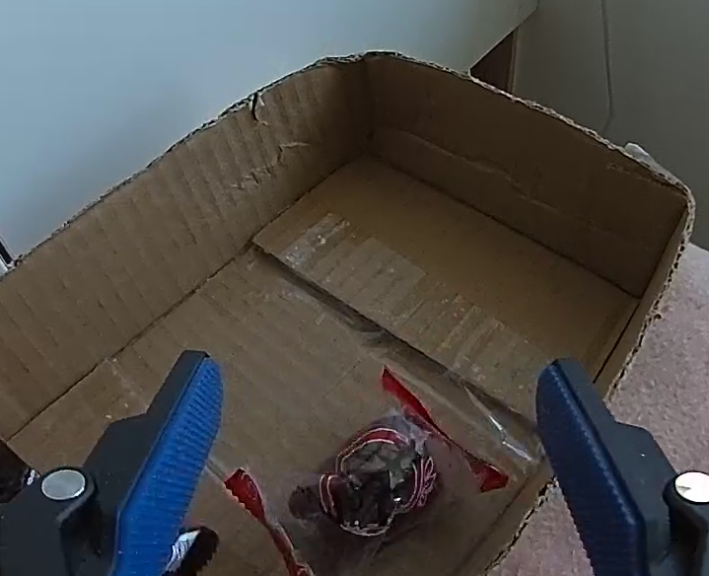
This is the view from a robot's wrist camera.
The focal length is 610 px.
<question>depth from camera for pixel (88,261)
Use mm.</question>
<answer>211 millimeters</answer>
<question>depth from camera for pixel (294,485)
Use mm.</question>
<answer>200 millimeters</answer>
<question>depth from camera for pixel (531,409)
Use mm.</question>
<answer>209 millimeters</answer>
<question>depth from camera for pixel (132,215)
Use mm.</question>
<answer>218 millimeters</answer>
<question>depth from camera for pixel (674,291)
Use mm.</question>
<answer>236 millimeters</answer>
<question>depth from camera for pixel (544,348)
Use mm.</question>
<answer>225 millimeters</answer>
